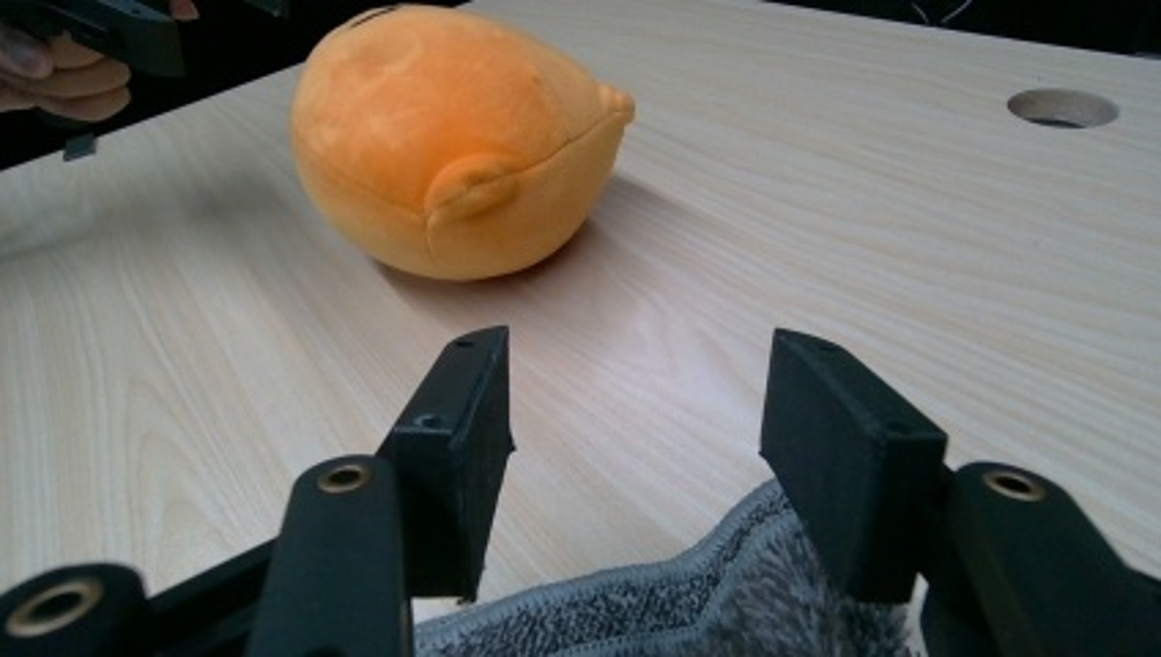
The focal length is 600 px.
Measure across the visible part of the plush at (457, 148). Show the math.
Actual span ≈ 12.5 cm
Opposite edges: (301, 71), (588, 214)
Span in pixels = √((588 − 301)² + (214 − 71)²) = 321 px
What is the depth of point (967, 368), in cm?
20.4
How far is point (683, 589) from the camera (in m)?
0.135
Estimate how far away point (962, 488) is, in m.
0.064
